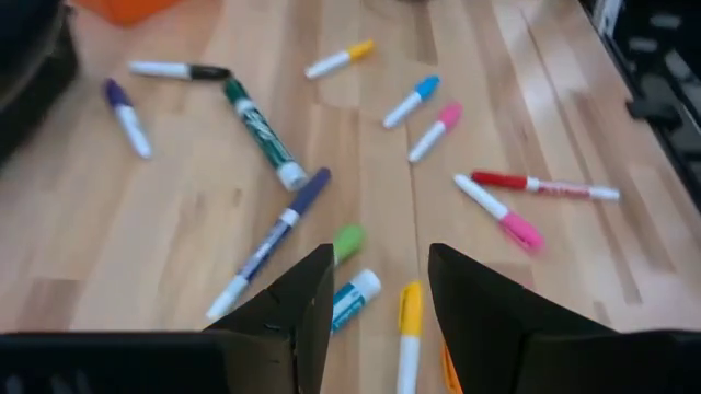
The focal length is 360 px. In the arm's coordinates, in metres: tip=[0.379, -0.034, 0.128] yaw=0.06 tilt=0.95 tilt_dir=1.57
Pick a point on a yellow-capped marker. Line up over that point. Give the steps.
Yellow-capped marker: at (409, 327)
Where the gripper would land: (351, 353)
Gap right in the image ≈ 0.036 m
Gap up in the image ≈ 0.015 m
Image right, in the arm's axes = (cos(yaw), sin(yaw)) = (cos(0.06), sin(0.06)) = (0.998, 0.060)
Image up, in the arm's axes = (-sin(yaw), cos(yaw)) = (-0.060, 0.998)
Move = gap right · image right + gap up · image up = 0.036 · (0.998, 0.060) + 0.015 · (-0.060, 0.998) = (0.035, 0.017) m
New position = tip + move = (0.379, -0.034) + (0.035, 0.017) = (0.414, -0.017) m
Distance to move = √(0.035² + 0.017²) = 0.039 m
Already lined up (within 0.02 m)? 0.039 ≥ 0.02, so no
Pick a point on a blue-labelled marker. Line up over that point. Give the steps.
Blue-labelled marker: at (355, 300)
Where the gripper would land: (351, 353)
Gap right in the image ≈ 0.001 m
Gap up in the image ≈ 0.029 m
Image right, in the arm's axes = (cos(yaw), sin(yaw)) = (cos(0.06), sin(0.06)) = (0.998, 0.060)
Image up, in the arm's axes = (-sin(yaw), cos(yaw)) = (-0.060, 0.998)
Move = gap right · image right + gap up · image up = 0.001 · (0.998, 0.060) + 0.029 · (-0.060, 0.998) = (-0.001, 0.029) m
New position = tip + move = (0.379, -0.034) + (-0.001, 0.029) = (0.378, -0.005) m
Distance to move = √((-0.001)² + 0.029²) = 0.029 m
Already lined up (within 0.02 m)? 0.029 ≥ 0.02, so no
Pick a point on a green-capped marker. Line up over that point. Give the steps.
Green-capped marker: at (349, 241)
Where the gripper would land: (351, 353)
Gap right in the image ≈ -0.003 m
Gap up in the image ≈ 0.070 m
Image right, in the arm's axes = (cos(yaw), sin(yaw)) = (cos(0.06), sin(0.06)) = (0.998, 0.060)
Image up, in the arm's axes = (-sin(yaw), cos(yaw)) = (-0.060, 0.998)
Move = gap right · image right + gap up · image up = -0.003 · (0.998, 0.060) + 0.070 · (-0.060, 0.998) = (-0.007, 0.070) m
New position = tip + move = (0.379, -0.034) + (-0.007, 0.070) = (0.372, 0.036) m
Distance to move = √((-0.007)² + 0.070²) = 0.070 m
Already lined up (within 0.02 m)? 0.070 ≥ 0.02, so no
